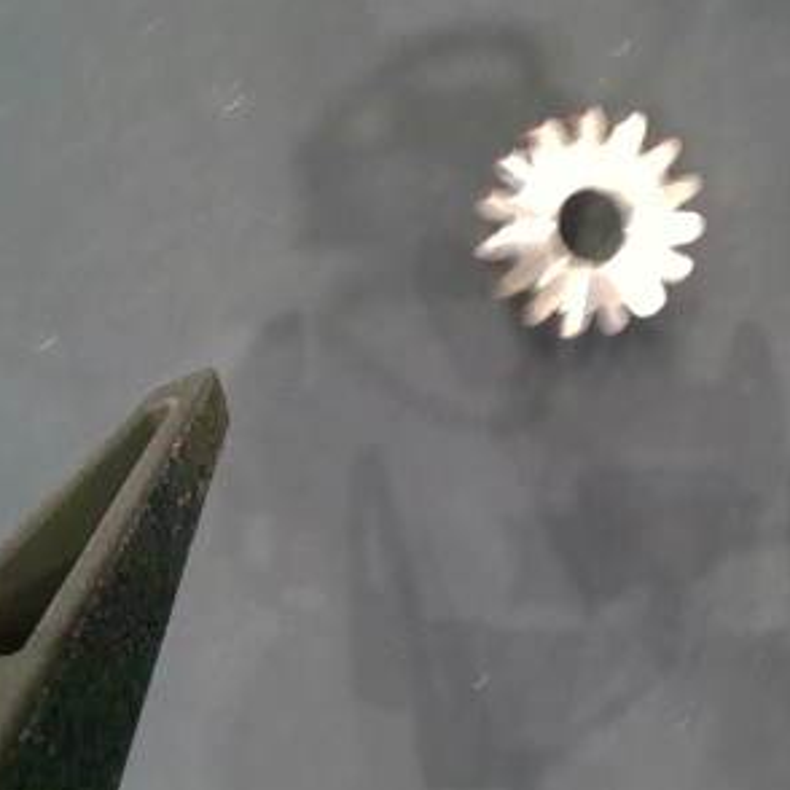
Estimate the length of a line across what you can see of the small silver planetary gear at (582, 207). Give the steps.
Physical span ≈ 4.1 cm
Opposite edges: (540, 128), (640, 315)
Apparent span = √((640 − 540)² + (315 − 128)²) = 212 px
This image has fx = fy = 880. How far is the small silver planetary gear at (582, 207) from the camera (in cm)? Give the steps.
Distance from the camera = focal length × physical span / apparent span = 880 × 4.1 / 212 = 17.0 cm
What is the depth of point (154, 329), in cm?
19.3
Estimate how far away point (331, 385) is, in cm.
20.1
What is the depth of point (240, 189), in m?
0.185
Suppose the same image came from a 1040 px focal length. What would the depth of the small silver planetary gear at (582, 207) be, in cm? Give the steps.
Distance from the camera = focal length × physical span / apparent span = 1040 × 4.1 / 212 = 20.1 cm
